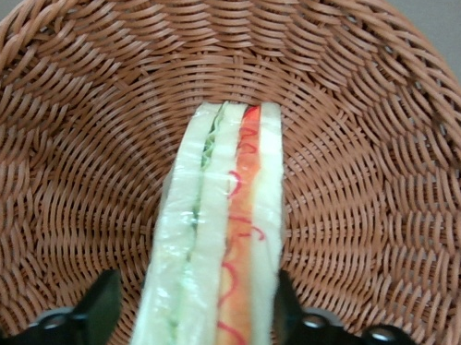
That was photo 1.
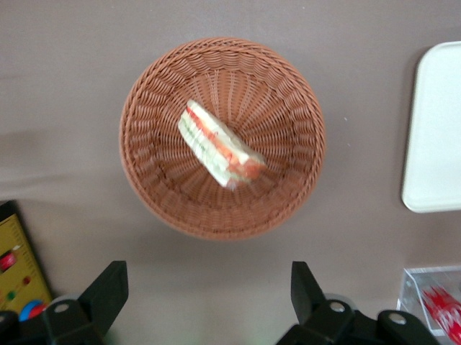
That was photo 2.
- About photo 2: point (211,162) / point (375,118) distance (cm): 27.3
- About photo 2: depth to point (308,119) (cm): 39.1
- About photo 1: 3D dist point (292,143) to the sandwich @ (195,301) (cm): 12.5
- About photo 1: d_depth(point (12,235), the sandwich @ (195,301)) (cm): 9.2
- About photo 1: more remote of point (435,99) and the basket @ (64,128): basket @ (64,128)
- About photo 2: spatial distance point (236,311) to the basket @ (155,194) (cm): 30.5
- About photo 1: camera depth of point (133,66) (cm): 21.1
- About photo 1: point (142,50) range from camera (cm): 20.5
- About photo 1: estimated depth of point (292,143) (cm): 21.9
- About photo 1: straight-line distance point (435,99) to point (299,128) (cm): 7.3
